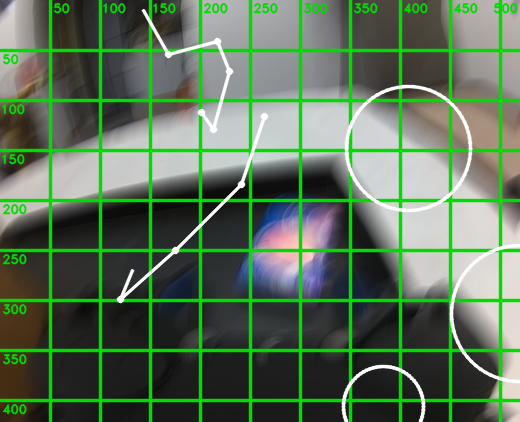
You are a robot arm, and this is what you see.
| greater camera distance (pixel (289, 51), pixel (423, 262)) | pixel (289, 51) |
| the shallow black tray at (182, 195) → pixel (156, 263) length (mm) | 57 |
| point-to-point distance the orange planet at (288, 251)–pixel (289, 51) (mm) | 1270 |
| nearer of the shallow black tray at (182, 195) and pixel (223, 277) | pixel (223, 277) |
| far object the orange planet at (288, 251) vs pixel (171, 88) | pixel (171, 88) |
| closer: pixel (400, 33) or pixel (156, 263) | pixel (156, 263) |
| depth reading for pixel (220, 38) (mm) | 955 |
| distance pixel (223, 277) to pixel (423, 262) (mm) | 136 |
